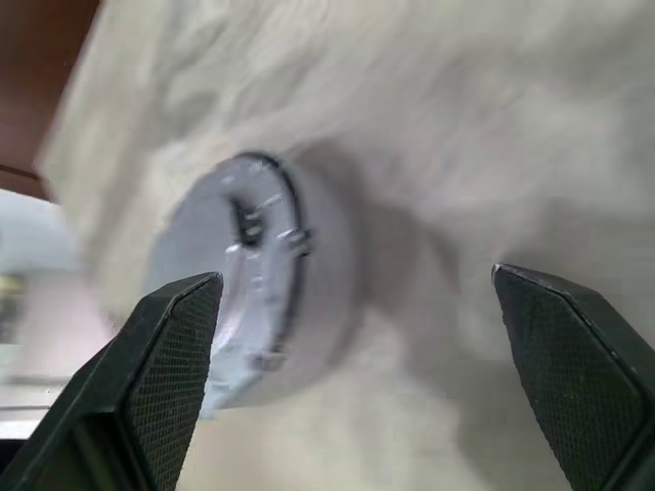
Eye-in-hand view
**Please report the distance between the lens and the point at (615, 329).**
2.6 in

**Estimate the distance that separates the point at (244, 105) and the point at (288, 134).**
1.8 in

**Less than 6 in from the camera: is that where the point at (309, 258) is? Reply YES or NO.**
YES

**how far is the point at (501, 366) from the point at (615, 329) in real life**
1.4 in

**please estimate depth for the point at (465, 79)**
4.7 in

